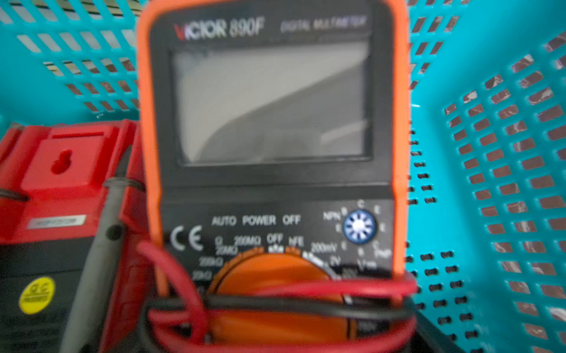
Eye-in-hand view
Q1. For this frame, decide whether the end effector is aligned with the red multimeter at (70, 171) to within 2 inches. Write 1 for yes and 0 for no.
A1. 0

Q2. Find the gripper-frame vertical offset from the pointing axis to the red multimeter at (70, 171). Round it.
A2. Up: 5 centimeters

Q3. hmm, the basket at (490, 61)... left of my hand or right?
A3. Right

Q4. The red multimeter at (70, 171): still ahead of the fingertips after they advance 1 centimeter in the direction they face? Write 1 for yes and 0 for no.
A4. 1

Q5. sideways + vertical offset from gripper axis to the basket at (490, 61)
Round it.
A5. Right: 13 centimeters; up: 9 centimeters

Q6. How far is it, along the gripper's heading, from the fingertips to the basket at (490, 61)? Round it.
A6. 8 centimeters

